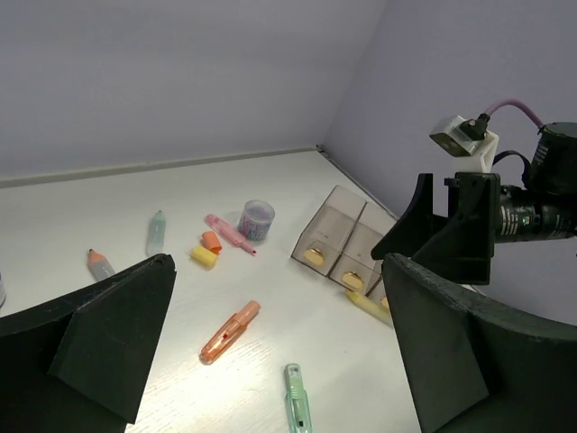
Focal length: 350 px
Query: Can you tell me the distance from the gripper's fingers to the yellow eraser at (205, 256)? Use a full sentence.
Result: The straight-line distance between the gripper tips and the yellow eraser at (205, 256) is 440mm.
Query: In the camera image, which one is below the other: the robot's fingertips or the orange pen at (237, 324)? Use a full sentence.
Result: The orange pen at (237, 324) appears below the robot's fingertips in the camera image.
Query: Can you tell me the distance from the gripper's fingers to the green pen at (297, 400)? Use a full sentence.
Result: The straight-line distance between the gripper tips and the green pen at (297, 400) is 378mm.
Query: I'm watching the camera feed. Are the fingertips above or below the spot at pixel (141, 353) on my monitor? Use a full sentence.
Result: The fingertips appear above the spot at pixel (141, 353) in the image.
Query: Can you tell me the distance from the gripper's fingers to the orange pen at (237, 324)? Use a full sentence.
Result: The straight-line distance between the gripper tips and the orange pen at (237, 324) is 383mm.
